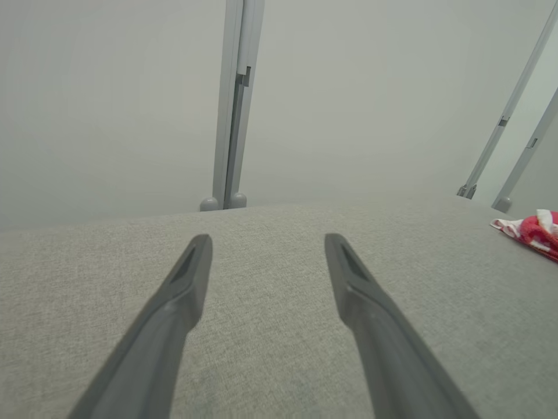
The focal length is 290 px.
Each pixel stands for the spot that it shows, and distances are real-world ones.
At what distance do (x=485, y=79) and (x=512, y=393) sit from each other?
1.011 m

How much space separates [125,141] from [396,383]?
54.2 centimetres

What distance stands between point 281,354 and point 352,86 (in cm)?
65.5

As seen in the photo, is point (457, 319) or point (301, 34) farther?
point (301, 34)

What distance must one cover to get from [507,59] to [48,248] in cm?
121.1

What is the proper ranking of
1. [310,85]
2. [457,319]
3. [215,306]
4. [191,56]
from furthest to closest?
[310,85] → [191,56] → [457,319] → [215,306]

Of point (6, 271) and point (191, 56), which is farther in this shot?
point (191, 56)

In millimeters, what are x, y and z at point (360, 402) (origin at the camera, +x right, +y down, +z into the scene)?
(42, 100, 141)

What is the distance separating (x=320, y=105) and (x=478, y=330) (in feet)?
1.839

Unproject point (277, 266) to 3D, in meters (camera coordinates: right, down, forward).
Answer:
(-0.001, 0.048, 0.233)

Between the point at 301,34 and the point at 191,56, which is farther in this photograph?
the point at 301,34

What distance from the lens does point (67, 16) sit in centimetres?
38.0

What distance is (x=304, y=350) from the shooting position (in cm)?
16.4

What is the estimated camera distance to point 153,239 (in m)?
0.251

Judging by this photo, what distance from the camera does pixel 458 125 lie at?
0.926 metres

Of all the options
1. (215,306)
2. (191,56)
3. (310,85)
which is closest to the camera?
(215,306)

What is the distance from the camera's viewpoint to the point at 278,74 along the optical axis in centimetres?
57.9

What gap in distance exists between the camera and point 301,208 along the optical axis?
1.192 feet

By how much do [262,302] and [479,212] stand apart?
1.444 feet

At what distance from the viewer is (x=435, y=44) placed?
72.6 cm

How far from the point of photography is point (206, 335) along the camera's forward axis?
0.162 m

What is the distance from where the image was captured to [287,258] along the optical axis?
24.9 centimetres

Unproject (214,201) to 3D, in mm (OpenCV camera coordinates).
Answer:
(-143, -17, 629)
